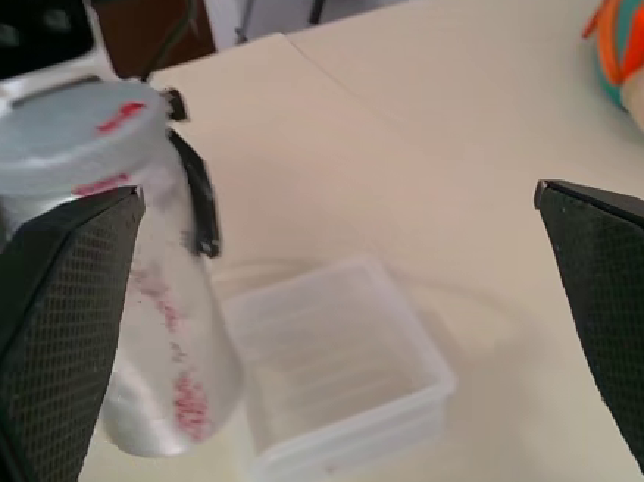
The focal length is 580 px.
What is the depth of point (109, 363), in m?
0.09
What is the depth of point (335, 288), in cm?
34.1
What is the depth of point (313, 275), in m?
0.34
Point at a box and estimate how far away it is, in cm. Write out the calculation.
Location: (338, 373)
Endpoints: (302, 273), (365, 463)
Span in the image = √((365 - 302)² + (463 - 273)²) = 200 px
Physical span ≈ 10.6 cm
Distance = focal length × physical span / span in the image = 580 × 10.6 / 200 = 30.7 cm
